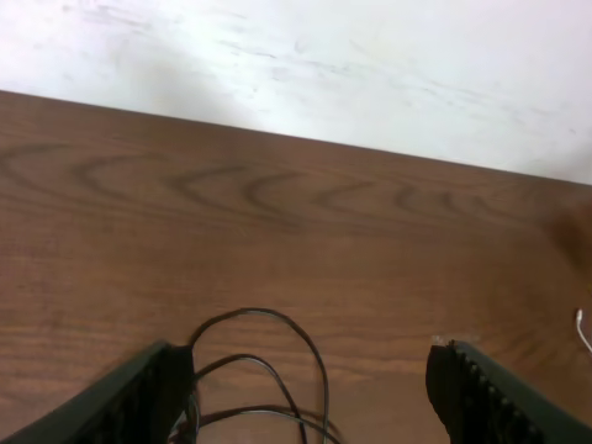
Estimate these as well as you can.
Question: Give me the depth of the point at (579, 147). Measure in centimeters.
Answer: Roughly 69 centimeters from the viewpoint.

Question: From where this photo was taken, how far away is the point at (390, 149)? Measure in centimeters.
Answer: 67 centimeters.

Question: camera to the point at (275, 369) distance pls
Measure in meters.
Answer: Looks like 0.46 meters.

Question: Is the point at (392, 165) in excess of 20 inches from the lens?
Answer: yes

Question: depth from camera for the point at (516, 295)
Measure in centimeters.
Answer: 63 centimeters or so.

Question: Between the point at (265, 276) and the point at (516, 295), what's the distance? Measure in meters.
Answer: Around 0.41 meters.

